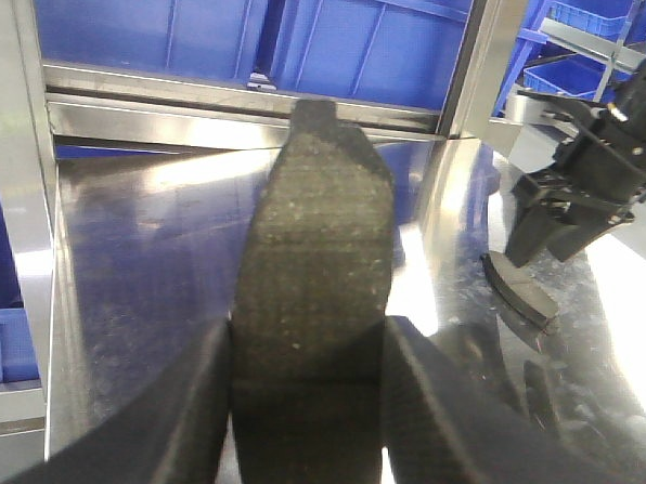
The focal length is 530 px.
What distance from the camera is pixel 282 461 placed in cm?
11.6

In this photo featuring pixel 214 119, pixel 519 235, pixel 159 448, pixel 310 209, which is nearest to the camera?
pixel 159 448

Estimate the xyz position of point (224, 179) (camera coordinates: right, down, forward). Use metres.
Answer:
(-0.118, -0.075, 0.636)

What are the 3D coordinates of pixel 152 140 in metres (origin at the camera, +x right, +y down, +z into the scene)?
(-0.210, -0.125, 0.648)

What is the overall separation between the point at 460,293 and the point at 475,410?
1.479ft

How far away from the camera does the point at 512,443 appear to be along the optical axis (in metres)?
0.071

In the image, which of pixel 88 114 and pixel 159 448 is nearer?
pixel 159 448

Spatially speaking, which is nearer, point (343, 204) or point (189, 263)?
point (343, 204)

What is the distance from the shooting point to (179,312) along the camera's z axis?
17.50 inches

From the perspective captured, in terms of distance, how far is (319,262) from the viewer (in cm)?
10.7

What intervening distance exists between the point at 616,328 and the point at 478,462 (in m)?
0.513

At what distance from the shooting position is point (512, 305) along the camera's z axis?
20.21 inches

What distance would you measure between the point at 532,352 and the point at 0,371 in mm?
797

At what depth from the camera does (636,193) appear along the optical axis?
42.5 centimetres

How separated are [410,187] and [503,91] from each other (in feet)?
1.262

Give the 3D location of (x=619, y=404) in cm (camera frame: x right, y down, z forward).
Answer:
(23.2, 12.7, 43.4)

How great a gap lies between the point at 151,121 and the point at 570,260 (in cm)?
50.6

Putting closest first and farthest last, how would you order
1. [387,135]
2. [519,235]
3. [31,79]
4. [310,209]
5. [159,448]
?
[159,448], [310,209], [519,235], [31,79], [387,135]

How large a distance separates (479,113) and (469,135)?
39mm

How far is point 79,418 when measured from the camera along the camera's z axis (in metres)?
0.353

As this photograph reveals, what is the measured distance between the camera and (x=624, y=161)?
1.331ft

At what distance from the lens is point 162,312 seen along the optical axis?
1.449 ft

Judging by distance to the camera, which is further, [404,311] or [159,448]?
[404,311]
